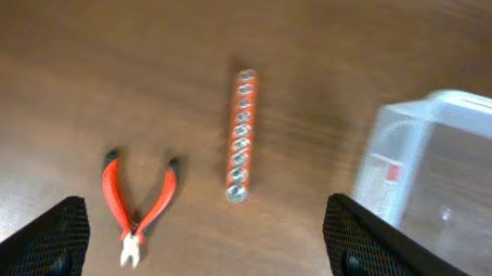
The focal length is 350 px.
1. Fingertip proximity: the container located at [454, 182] or the pliers?
The pliers.
